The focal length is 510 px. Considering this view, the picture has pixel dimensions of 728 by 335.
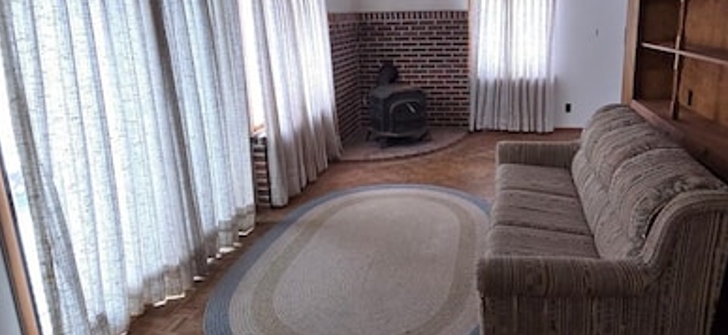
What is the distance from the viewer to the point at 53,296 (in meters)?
2.12

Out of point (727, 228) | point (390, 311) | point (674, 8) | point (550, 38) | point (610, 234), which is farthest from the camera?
point (550, 38)

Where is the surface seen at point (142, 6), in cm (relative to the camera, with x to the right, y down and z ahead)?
(-103, -77, 249)

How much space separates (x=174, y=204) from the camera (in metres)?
2.77

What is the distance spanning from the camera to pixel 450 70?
19.2ft

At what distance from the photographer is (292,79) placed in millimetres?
4085

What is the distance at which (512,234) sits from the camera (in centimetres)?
224

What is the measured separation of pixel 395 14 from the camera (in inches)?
229

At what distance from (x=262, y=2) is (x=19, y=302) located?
234 cm

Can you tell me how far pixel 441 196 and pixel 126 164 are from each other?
2243mm

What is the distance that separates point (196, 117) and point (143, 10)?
66 cm

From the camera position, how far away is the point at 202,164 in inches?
119

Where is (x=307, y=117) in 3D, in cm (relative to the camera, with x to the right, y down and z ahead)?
(-46, -43, 437)

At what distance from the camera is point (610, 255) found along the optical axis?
6.31 feet

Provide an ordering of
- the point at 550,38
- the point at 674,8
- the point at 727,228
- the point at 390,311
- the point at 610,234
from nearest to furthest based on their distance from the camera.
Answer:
the point at 727,228 → the point at 610,234 → the point at 390,311 → the point at 674,8 → the point at 550,38

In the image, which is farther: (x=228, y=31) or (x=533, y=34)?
(x=533, y=34)

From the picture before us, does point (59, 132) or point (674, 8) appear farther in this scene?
point (674, 8)

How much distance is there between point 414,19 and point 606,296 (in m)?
4.61

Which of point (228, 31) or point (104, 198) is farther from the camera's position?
point (228, 31)

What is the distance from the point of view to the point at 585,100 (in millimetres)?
5584

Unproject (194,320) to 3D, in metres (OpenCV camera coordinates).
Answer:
(-0.80, 0.73, 2.61)

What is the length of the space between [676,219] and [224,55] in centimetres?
263

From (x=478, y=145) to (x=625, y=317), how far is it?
367cm
